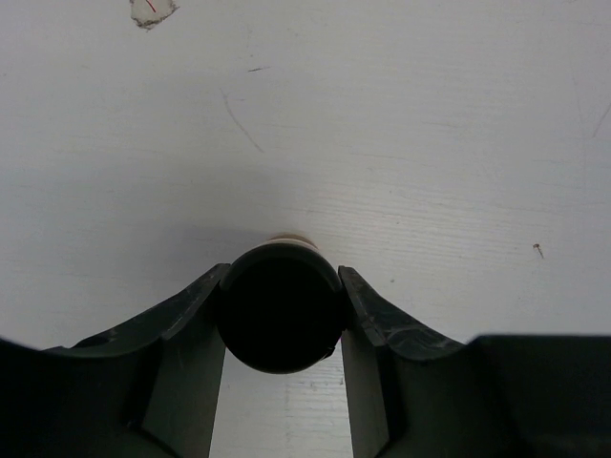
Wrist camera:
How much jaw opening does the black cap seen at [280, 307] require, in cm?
4 cm
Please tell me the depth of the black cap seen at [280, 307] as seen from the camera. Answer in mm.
111 mm
